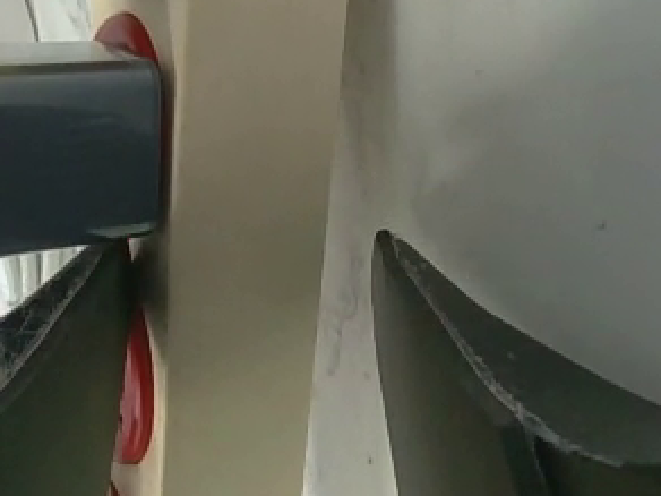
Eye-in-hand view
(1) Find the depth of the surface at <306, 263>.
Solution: 143 millimeters.
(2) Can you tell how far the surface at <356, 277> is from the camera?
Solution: 181 millimeters.
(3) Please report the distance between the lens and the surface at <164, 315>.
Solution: 137 millimeters.
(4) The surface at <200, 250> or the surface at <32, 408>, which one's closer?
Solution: The surface at <32, 408>.
